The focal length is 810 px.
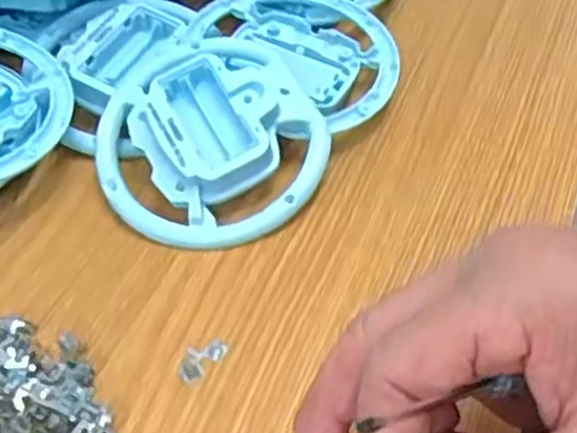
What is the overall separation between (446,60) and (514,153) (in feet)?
0.26

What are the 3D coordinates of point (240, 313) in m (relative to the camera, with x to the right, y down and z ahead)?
(-0.019, 0.038, 0.323)

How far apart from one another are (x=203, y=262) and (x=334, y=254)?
0.182ft

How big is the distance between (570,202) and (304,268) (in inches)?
4.75

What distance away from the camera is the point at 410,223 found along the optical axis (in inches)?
13.85

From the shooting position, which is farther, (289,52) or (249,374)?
(289,52)

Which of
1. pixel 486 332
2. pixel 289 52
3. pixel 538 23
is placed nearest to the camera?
pixel 486 332

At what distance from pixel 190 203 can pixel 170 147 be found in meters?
0.03

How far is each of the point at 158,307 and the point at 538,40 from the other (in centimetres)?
25.6

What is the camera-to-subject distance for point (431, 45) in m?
0.44

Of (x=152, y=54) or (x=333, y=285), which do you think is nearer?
(x=333, y=285)

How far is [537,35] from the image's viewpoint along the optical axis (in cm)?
44.3

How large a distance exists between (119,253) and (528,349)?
0.21m

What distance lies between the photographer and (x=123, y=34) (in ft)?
1.39

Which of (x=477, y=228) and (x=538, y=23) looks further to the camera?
(x=538, y=23)

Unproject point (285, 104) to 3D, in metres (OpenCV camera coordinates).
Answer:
(-0.001, -0.050, 0.364)

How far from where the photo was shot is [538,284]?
197mm

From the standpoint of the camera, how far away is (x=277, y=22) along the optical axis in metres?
0.43

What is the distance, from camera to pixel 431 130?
0.40 metres

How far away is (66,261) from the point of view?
0.35 metres

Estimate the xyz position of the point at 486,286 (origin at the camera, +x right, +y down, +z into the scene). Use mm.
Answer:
(50, 18, 203)

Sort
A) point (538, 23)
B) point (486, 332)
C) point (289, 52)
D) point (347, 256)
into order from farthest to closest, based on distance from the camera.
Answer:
1. point (538, 23)
2. point (289, 52)
3. point (347, 256)
4. point (486, 332)

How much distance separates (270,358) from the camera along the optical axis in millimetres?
306
